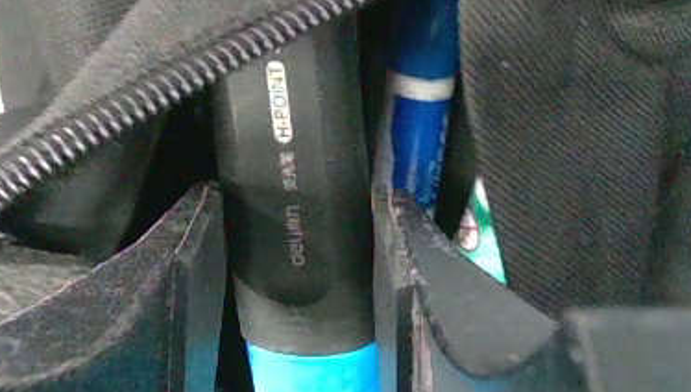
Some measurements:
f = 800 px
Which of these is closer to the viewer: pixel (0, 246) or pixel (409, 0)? Pixel (0, 246).
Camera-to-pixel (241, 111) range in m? Roughly 0.127 m.
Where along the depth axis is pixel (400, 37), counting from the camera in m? Roughly 0.150 m.
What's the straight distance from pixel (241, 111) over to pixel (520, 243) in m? Roughly 0.049 m.
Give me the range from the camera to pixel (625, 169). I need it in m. Roughly 0.133 m.
